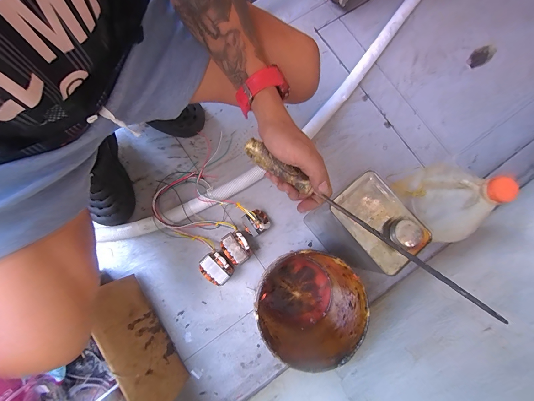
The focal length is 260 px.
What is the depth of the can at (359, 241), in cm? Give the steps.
Endpoints: (337, 196), (403, 268)
Real span ≈ 20.1 cm
Apparent span = √((403 - 337)² + (268 - 196)²) = 98 px
Depth = focal length × real span / apparent span = 260 × 20.1 / 98 = 53.3 cm
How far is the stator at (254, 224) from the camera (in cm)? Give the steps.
Endpoints: (244, 228), (268, 217)
Real span ≈ 6.4 cm
Apparent span = √((268 - 244)² + (228 - 217)²) = 26 px
Depth = focal length × real span / apparent span = 260 × 6.4 / 26 = 64.0 cm
